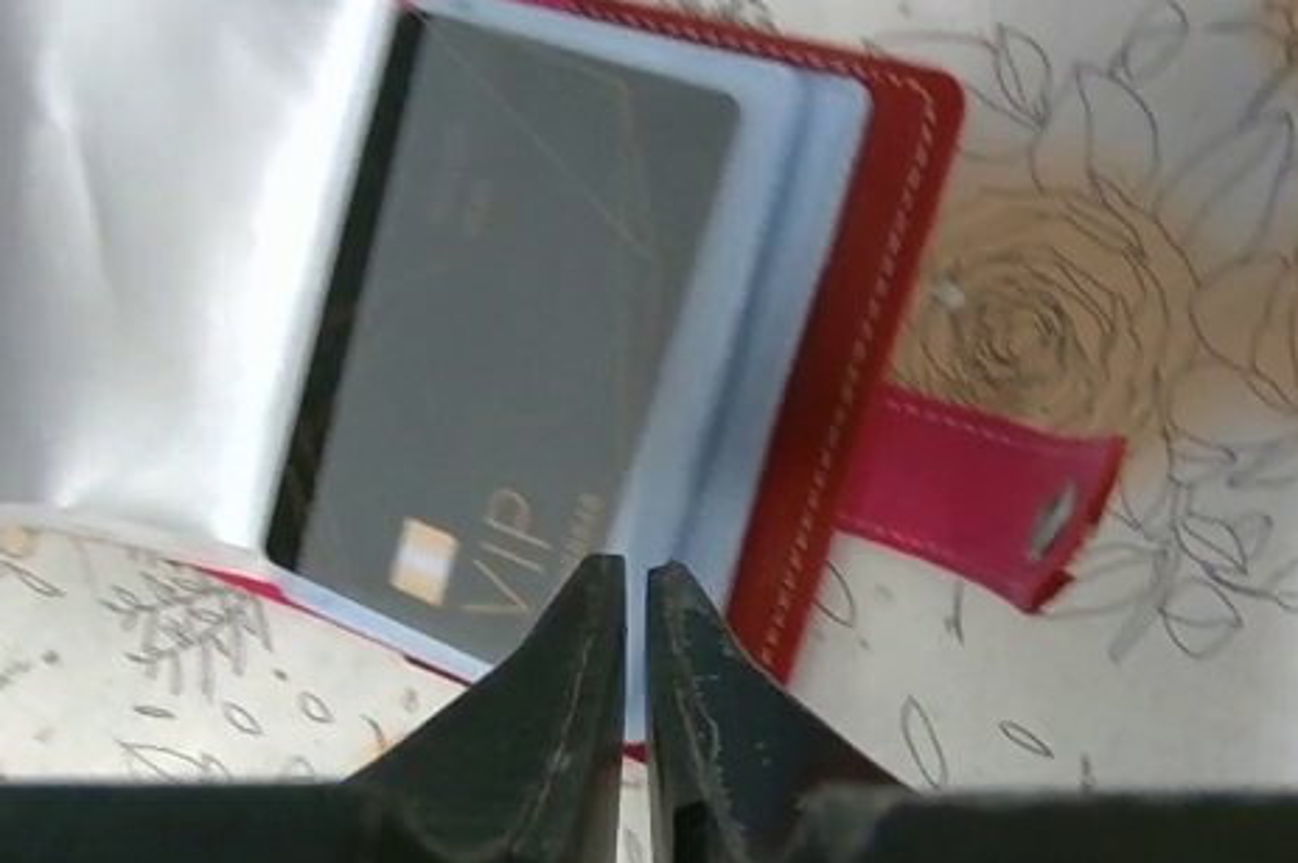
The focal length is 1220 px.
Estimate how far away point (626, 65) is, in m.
0.16
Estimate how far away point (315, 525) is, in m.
0.18
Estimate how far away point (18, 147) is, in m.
0.19
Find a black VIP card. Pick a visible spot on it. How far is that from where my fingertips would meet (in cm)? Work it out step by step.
Where the fingertips would meet: at (632, 589), depth: about 14.9 cm
Black VIP card: at (542, 175), depth: about 16.6 cm
Forward = object depth - fingertip depth = 16.6 - 14.9 = 1.7 cm
Right of the fingertips: about -1.2 cm
Down from the fingertips: about -5.5 cm
Straight-line distance = sqrt(forward^2 + right^2 + down^2) = sqrt(1.7^2 + (-1.2)^2 + (-5.5)^2) = 5.9 cm
